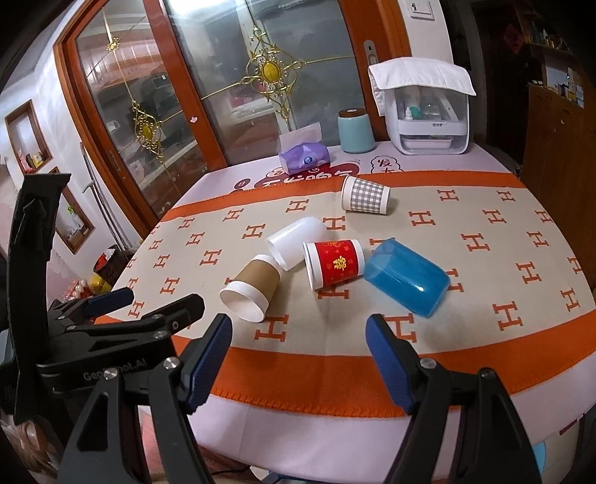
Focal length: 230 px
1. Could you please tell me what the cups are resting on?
They are on a table covered with a cream and orange patterned cloth.
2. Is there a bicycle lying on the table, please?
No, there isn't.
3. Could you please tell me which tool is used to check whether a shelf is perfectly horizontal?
A spirit level.
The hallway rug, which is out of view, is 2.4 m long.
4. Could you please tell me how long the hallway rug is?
The hallway rug is 2.4 m long.
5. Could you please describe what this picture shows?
Several cups, most of them lying on their sides, are spread over a cloth-covered table in a room with glass-paned doors, with black and blue gripper parts in the foreground.
6. What's the camera depth reading for the point at (405, 183)? I need it in cm. Reply in plain English.
47.1 cm or so.
7. what depth is the blue cup at (406, 277) at
I need it in cm. Reply in plain English.
The depth is 25.2 cm.
